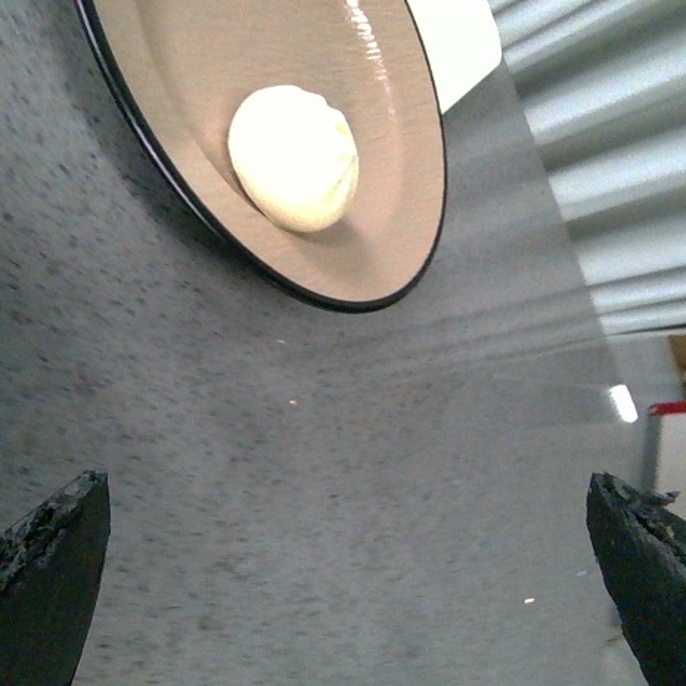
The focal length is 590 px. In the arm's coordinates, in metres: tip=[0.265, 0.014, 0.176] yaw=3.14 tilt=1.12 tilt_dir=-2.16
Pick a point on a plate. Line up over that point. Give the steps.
Plate: at (182, 61)
Where the gripper would land: (15, 514)
Offset right in the image ≈ 0.026 m
Offset up in the image ≈ 0.175 m
Image right, in the arm's axes = (cos(yaw), sin(yaw)) = (cos(3.14), sin(3.14)) = (-1.000, 0.002)
Image up, in the arm's axes = (-sin(yaw), cos(yaw)) = (-0.002, -1.000)
Move = offset right × image right + offset up × image up = 0.026 × (-1.000, 0.002) + 0.175 × (-0.002, -1.000) = (-0.026, -0.175) m
Target = tip + move = (0.265, 0.014) + (-0.026, -0.175) = (0.239, -0.161) m
Distance to move = √((-0.026)² + (-0.175)²) = 0.177 m
Lined up already (within 0.02 m)? 0.177 ≥ 0.02, so no
